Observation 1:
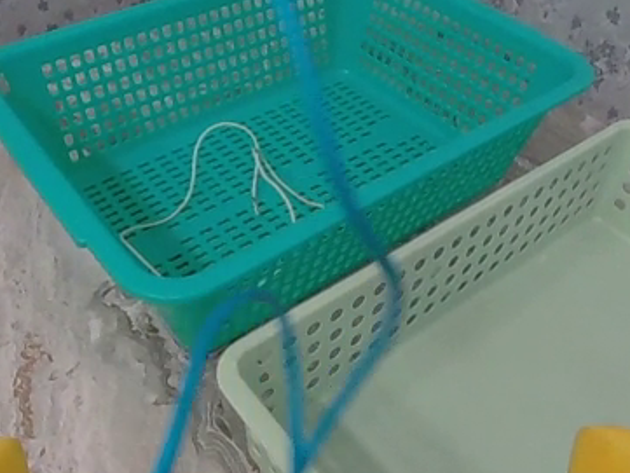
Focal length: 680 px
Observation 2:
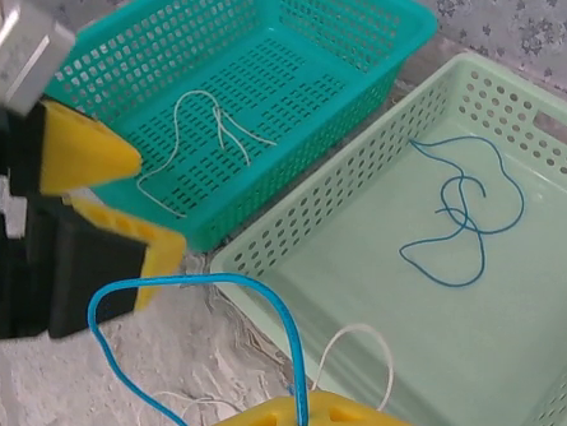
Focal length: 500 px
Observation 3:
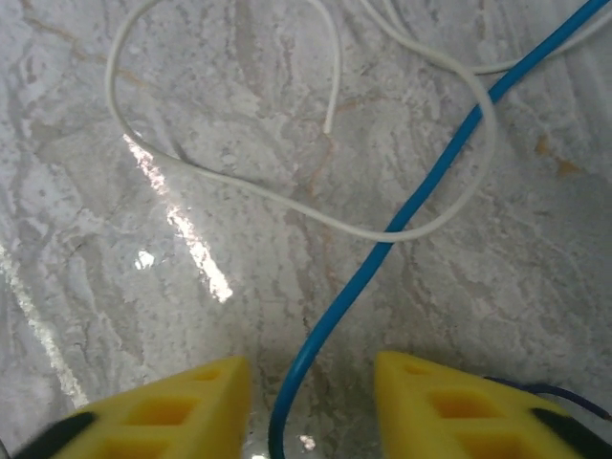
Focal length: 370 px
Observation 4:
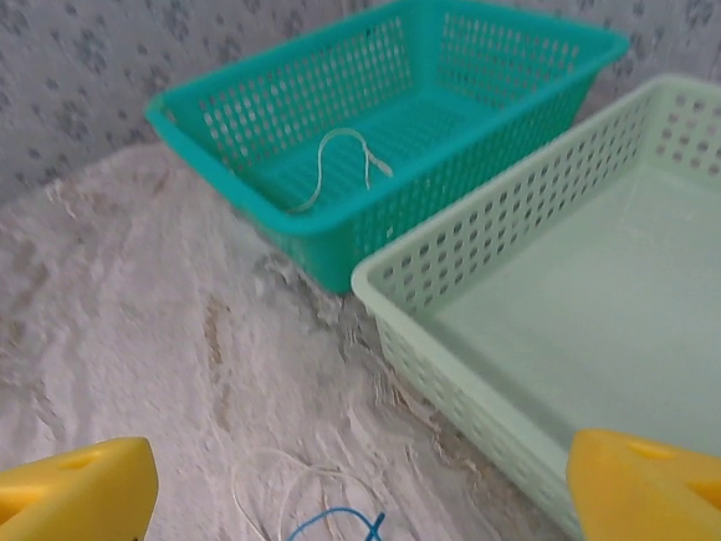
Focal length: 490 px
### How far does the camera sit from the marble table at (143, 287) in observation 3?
Depth: 10.0 cm.

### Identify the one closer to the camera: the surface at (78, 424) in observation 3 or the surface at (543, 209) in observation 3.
the surface at (78, 424) in observation 3

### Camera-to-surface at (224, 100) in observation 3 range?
The surface at (224, 100) in observation 3 sits about 9.5 cm away.

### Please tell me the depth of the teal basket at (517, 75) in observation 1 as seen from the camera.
The camera is 49.8 cm from the teal basket at (517, 75) in observation 1.

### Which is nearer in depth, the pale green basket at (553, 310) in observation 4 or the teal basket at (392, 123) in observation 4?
The pale green basket is closer to the camera.

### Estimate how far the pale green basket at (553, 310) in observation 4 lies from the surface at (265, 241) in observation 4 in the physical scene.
That's roughly 24.6 cm.

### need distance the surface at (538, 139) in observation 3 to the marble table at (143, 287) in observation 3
It comes to 10.6 cm.

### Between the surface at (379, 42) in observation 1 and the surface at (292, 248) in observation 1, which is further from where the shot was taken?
Looks like the surface at (379, 42) in observation 1.

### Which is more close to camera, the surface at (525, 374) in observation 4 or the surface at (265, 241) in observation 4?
The closer one is the surface at (525, 374) in observation 4.

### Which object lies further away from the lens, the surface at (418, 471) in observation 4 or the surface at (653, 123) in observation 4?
The surface at (653, 123) in observation 4 is farther.

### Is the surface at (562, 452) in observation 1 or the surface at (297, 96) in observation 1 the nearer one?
The surface at (562, 452) in observation 1, by the look of it.

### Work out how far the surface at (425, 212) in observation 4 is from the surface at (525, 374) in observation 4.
Straight line: 13.5 cm.

